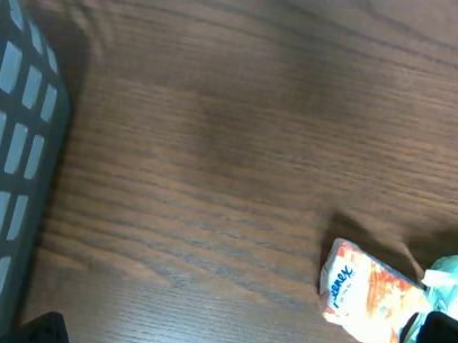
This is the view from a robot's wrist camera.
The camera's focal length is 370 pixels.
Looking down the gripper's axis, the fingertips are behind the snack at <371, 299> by 10.0 cm.
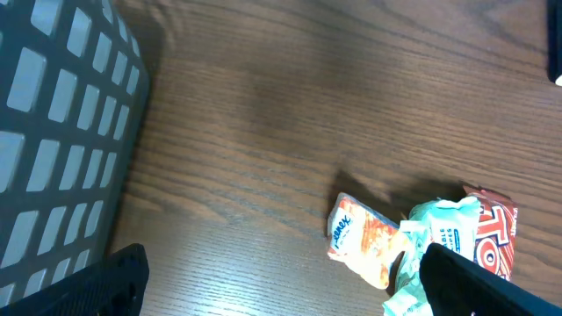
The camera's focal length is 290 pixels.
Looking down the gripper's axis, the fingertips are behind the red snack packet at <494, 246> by 11.2 cm.
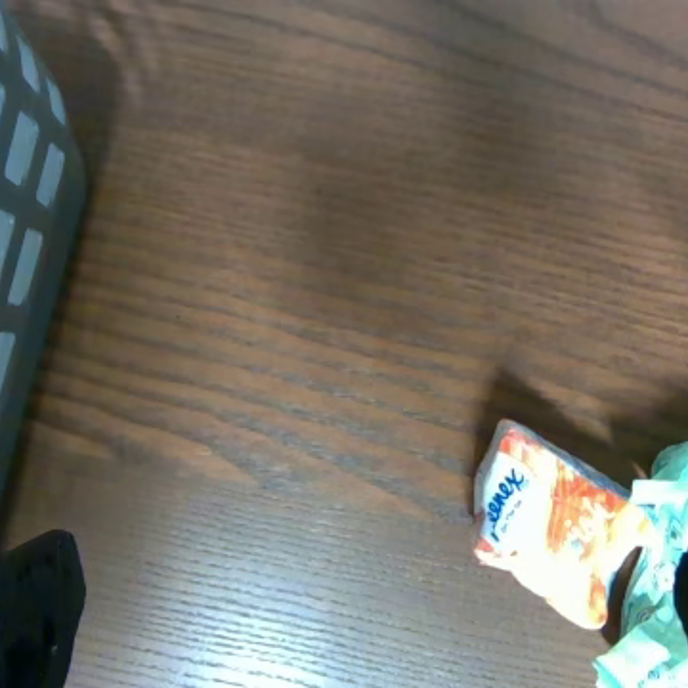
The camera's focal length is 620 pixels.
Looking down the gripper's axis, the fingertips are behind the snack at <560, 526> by 9.5 cm.
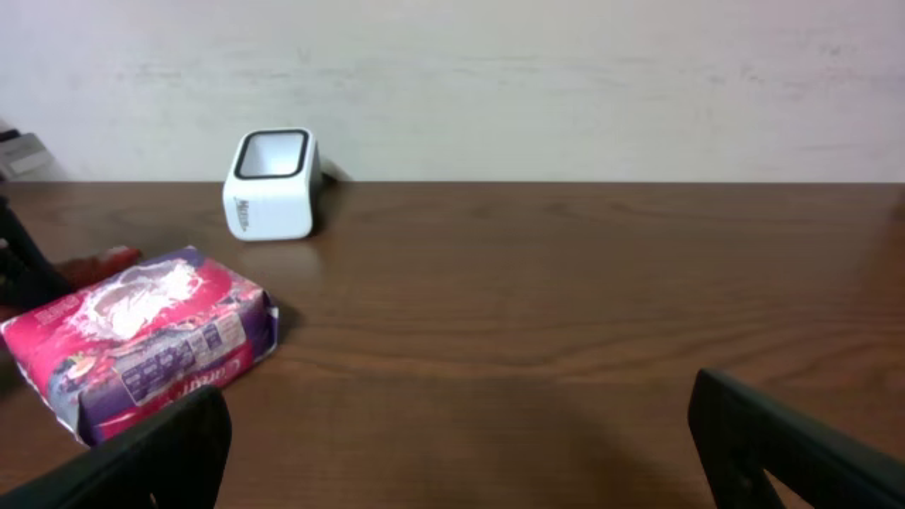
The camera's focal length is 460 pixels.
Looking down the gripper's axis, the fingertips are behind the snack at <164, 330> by 16.2 cm.
